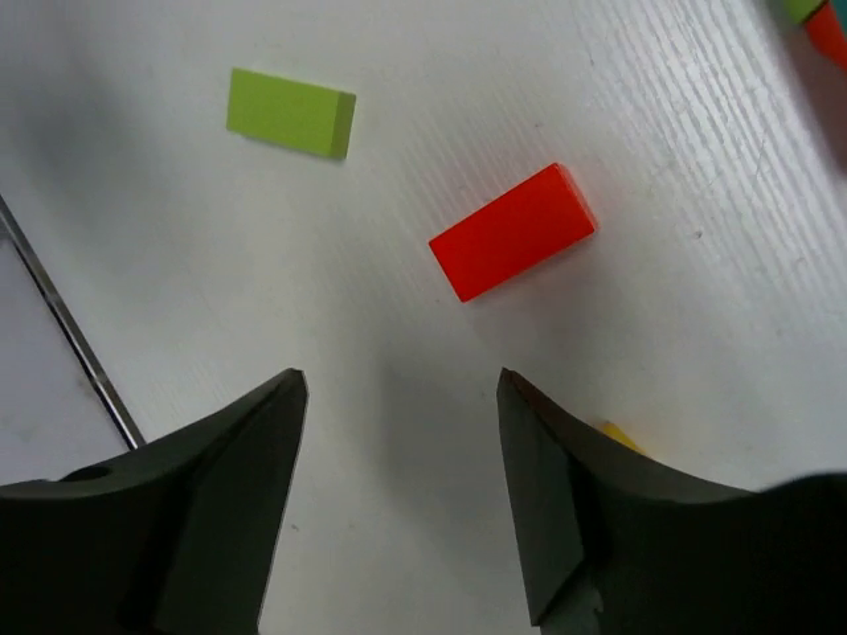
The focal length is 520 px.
[request] If the lime green block located at (307, 118) and the red block located at (539, 217) were packed into a tray keeping their left-to-right order from the photo, which end would the lime green block located at (307, 118) go in, left or right?
[A] right
[B] left
[reply] B
[request] If the arm is centered on the lime green block located at (307, 118) and needs to be centered on the red block located at (539, 217), does it move left or right in the camera view?
[A] right
[B] left
[reply] A
